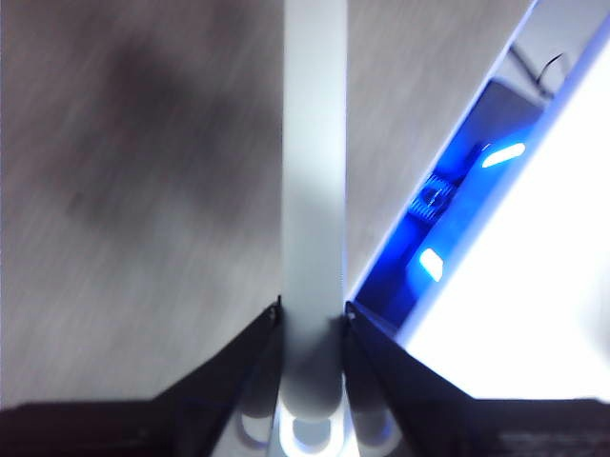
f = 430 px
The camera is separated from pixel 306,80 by 110 mm.
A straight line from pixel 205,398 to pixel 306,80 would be 77 mm long.
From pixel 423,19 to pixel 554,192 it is 114 mm.
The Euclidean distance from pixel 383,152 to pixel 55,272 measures 187 mm.
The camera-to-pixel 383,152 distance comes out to 226 mm.
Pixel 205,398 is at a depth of 77 mm.
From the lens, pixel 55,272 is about 235 mm away.
